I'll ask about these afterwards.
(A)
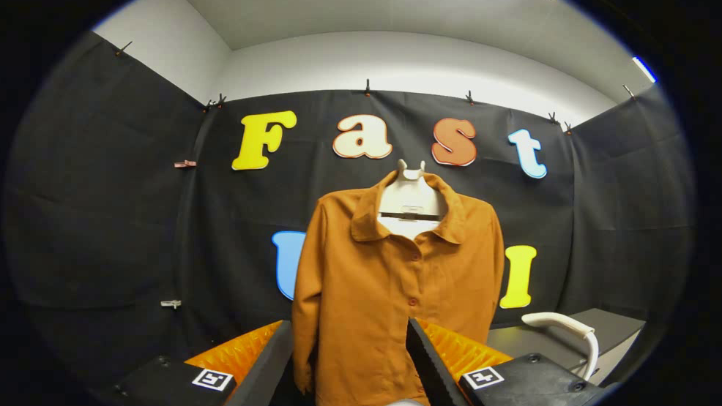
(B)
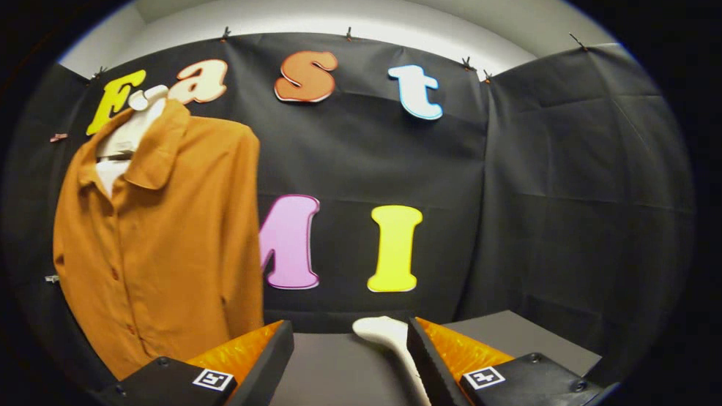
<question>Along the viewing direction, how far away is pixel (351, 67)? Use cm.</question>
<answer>73 cm</answer>
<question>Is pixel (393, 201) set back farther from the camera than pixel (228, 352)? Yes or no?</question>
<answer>Yes</answer>
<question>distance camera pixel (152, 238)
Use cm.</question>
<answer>20 cm</answer>
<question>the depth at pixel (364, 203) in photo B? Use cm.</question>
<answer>75 cm</answer>
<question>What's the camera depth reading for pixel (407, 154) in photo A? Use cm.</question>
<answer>95 cm</answer>
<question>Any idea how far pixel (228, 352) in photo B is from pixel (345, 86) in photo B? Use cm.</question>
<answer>84 cm</answer>
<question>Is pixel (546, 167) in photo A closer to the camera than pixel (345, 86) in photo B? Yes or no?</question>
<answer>No</answer>
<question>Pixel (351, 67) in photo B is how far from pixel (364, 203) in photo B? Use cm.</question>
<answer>56 cm</answer>
